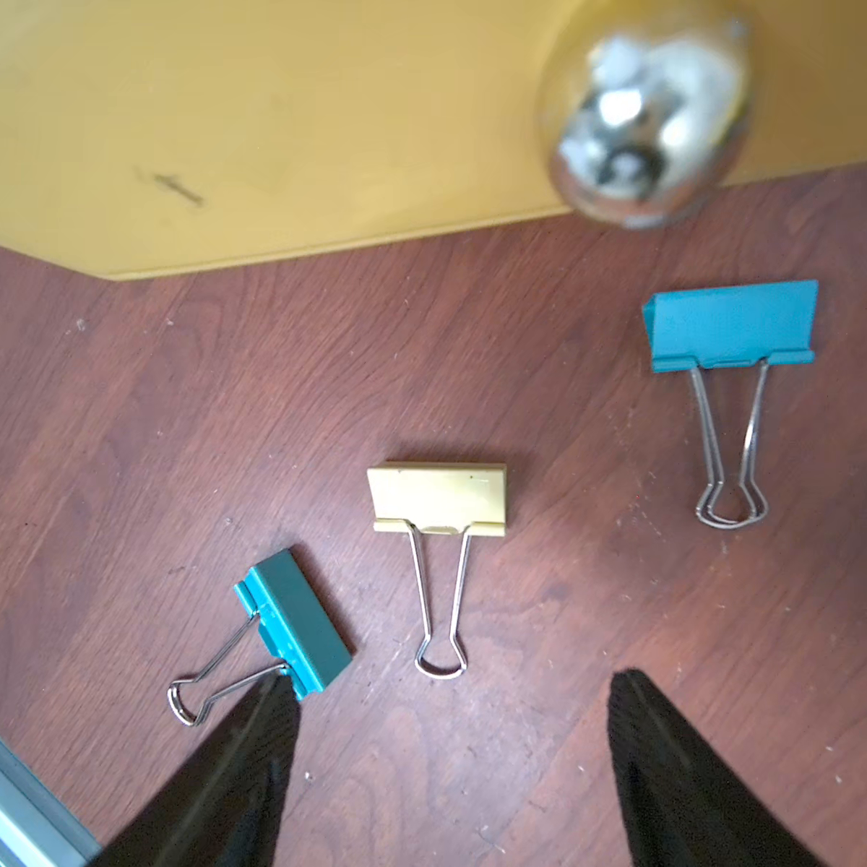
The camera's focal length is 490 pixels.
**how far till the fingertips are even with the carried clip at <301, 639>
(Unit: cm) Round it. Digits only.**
7

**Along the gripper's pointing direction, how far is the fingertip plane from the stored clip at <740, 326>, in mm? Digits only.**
102

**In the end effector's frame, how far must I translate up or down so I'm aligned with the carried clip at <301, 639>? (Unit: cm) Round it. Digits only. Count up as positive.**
-6

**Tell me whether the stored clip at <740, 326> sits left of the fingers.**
no

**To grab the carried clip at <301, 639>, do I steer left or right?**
left

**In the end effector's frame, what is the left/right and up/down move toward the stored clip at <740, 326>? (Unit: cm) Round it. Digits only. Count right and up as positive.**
10, 4

